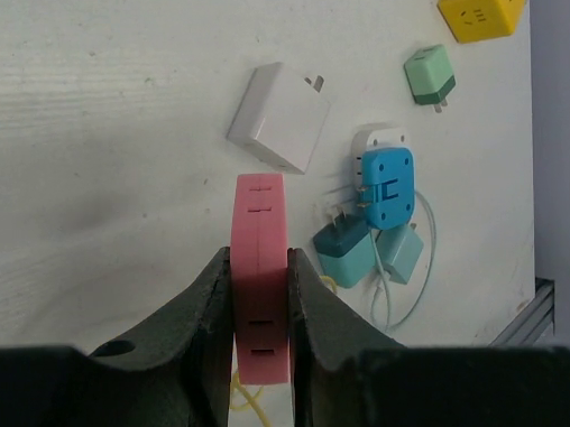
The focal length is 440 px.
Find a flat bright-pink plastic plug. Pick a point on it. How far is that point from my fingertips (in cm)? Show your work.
Where the fingertips would meet: pixel (264, 251), depth ≈ 14.8 cm
Flat bright-pink plastic plug: pixel (260, 211), depth ≈ 13.9 cm
Ahead = object depth − fingertip depth = 13.9 − 14.8 = -0.9 cm
Right of the fingertips ≈ -0.1 cm
Down from the fingertips ≈ -1.4 cm
Distance = √(ahead² + right² + down²) = √((-0.9)² + (-0.1)² + (-1.4)²) = 1.7 cm
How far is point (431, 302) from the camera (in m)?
0.475
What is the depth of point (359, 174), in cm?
36.8
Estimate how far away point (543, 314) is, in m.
0.707
